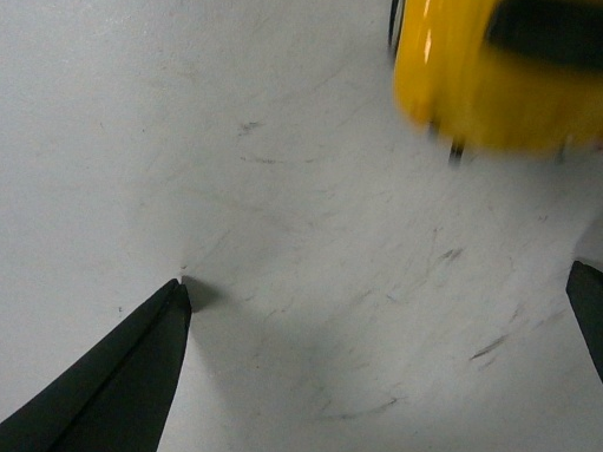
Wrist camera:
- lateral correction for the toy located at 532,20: 19 millimetres to the right.
